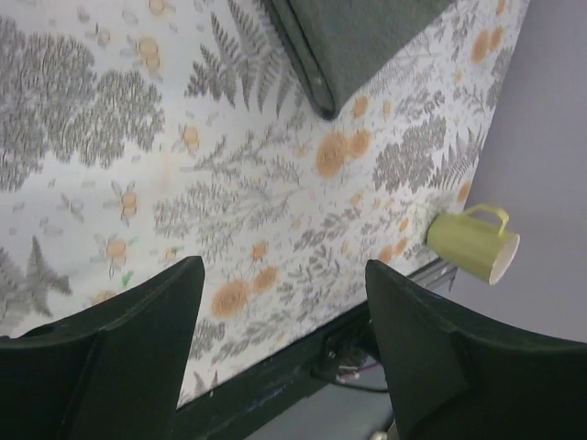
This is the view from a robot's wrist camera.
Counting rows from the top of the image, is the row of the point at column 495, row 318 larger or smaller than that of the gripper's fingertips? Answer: larger
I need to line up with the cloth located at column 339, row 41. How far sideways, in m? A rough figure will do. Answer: right 0.04 m
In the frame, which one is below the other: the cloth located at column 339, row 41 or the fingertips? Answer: the fingertips
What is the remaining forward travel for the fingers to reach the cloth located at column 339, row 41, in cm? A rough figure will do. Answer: 23 cm
